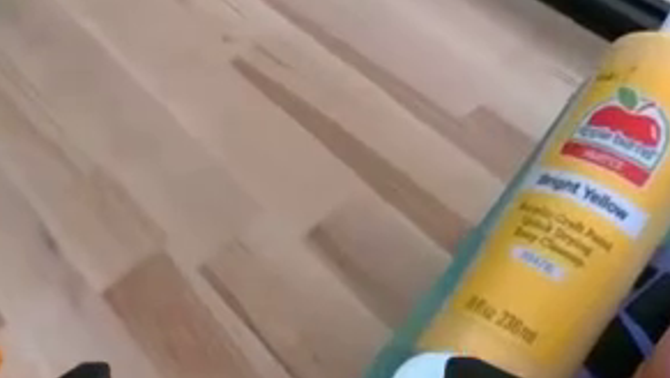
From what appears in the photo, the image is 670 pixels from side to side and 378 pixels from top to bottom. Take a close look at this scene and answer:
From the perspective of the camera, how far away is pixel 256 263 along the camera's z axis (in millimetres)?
350

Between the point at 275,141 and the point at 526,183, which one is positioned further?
the point at 275,141

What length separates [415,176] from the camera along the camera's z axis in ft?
1.215

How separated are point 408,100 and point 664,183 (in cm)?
15.8

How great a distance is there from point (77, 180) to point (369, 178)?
6.06 inches

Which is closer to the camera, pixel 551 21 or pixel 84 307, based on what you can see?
pixel 84 307

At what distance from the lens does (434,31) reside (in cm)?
42.0

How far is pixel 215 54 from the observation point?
427 millimetres

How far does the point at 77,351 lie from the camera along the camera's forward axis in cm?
33.2

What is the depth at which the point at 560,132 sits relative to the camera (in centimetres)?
27.6

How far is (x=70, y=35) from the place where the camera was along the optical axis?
447 millimetres

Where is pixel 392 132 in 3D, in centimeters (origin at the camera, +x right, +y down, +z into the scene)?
(2.7, -2.7, 38.5)

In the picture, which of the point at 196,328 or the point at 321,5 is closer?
the point at 196,328

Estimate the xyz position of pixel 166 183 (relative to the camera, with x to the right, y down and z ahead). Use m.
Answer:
(-0.087, -0.003, 0.380)

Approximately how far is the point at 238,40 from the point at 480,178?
160mm

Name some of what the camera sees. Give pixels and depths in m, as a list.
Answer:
- yellow bottle (599, 190): 0.256 m

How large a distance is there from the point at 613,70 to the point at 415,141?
0.121 meters

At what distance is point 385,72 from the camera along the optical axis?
1.336ft
